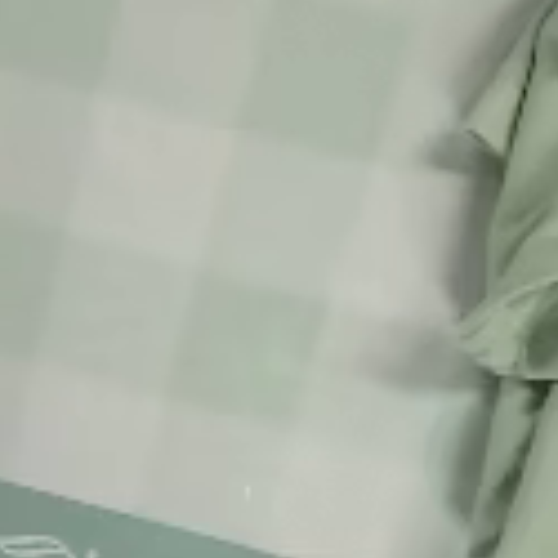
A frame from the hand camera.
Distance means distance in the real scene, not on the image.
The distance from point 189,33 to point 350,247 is 7.8 centimeters.
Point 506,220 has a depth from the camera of 31.1 centimeters.
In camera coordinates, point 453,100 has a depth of 31.0 centimeters.
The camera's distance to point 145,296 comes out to 31.5 centimeters.
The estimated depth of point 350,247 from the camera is 31.6 centimeters.
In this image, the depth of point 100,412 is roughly 32.1 centimeters.
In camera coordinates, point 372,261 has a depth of 31.7 centimeters.
